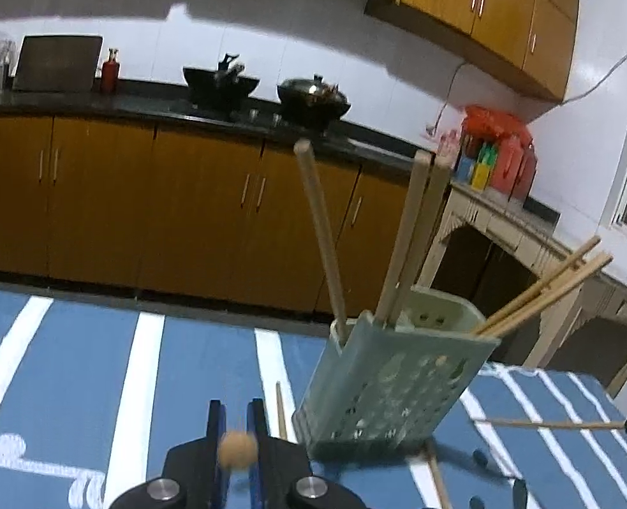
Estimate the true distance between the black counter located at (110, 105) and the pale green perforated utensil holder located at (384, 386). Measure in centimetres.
around 140.8 centimetres

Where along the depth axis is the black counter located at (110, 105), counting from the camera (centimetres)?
around 124.3 centimetres

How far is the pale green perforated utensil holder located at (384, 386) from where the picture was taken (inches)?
around 11.0 inches

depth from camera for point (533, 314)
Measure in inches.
around 10.8 inches

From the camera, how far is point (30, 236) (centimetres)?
around 125.7 centimetres

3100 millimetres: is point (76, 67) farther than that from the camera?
nope

